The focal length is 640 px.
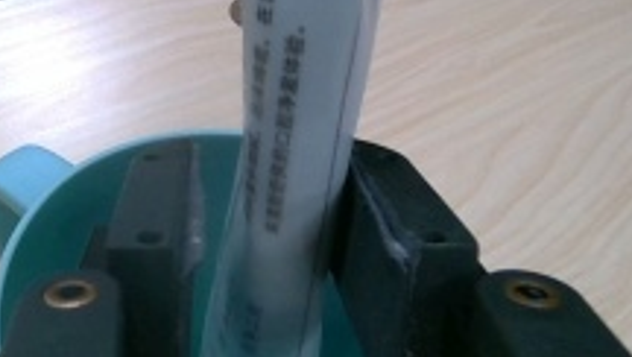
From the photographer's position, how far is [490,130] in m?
0.326

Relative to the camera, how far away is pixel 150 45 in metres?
0.325

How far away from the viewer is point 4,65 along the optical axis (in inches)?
11.54

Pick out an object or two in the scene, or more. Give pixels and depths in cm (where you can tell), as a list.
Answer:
- tube (288, 95)
- teal cup (39, 226): 10.6 cm

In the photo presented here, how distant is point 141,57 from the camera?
0.316m

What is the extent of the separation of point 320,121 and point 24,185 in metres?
0.077

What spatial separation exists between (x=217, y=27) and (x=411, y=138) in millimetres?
123

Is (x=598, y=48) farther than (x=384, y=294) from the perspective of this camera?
Yes

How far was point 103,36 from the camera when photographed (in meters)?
0.323

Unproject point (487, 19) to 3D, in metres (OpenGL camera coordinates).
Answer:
(0.101, 0.096, -0.401)

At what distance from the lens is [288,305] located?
3.63 inches

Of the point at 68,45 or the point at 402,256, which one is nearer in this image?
the point at 402,256

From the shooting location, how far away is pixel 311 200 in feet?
0.283

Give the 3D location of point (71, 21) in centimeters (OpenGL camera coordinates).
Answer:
(-13.3, 8.5, -32.7)

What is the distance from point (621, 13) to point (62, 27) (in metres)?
0.345

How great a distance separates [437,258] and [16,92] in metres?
0.261

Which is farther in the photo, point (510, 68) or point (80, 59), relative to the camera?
point (510, 68)

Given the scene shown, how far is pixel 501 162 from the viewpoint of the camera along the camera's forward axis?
31.0 cm
